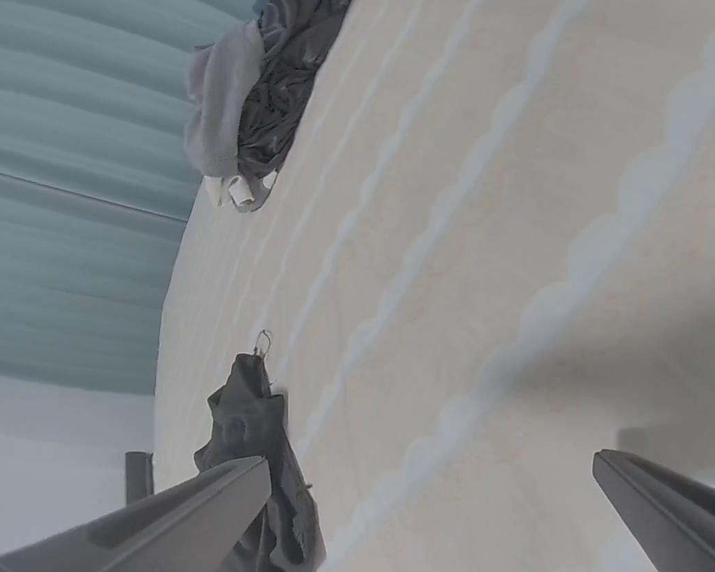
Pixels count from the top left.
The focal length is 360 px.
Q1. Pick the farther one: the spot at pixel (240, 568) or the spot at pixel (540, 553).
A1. the spot at pixel (240, 568)

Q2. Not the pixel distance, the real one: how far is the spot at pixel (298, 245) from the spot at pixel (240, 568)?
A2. ~0.311 m

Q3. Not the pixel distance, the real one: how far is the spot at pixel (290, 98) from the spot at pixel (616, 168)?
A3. ~0.383 m

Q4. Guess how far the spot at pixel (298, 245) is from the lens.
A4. ~0.317 m

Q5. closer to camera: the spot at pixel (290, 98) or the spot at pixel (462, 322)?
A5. the spot at pixel (462, 322)

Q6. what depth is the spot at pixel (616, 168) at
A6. ~0.096 m

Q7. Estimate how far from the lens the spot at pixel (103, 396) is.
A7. ~2.409 m

